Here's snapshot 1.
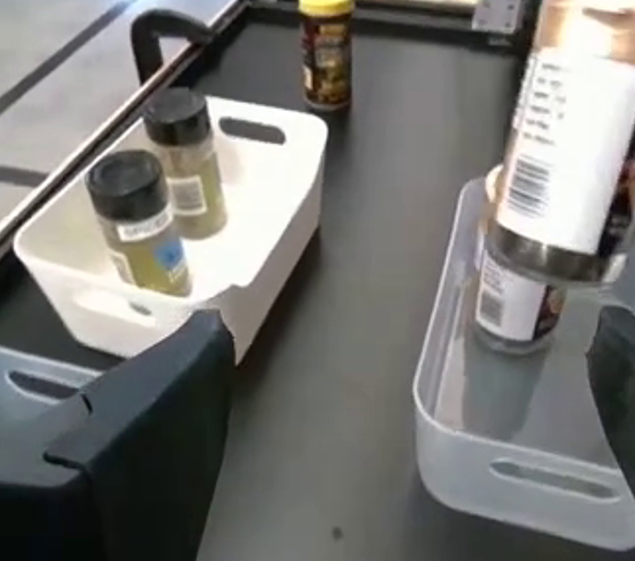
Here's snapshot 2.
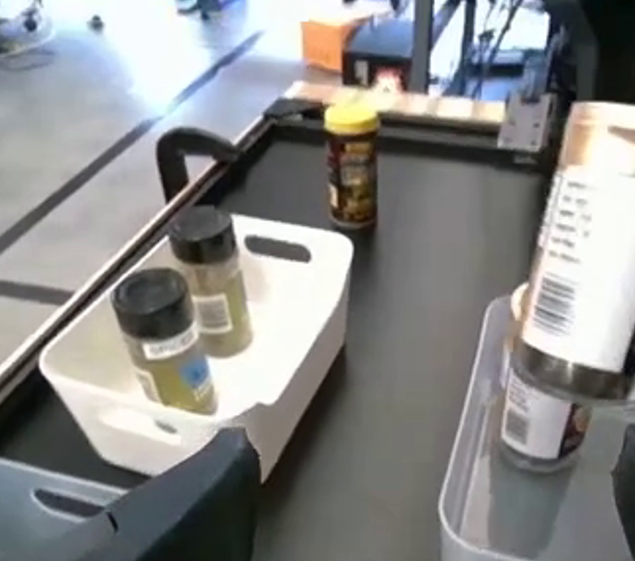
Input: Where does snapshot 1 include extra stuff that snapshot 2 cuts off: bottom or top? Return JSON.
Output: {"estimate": "bottom"}
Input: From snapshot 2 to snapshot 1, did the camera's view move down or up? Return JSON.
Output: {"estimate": "down"}
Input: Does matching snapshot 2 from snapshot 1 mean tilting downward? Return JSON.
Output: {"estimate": "no"}
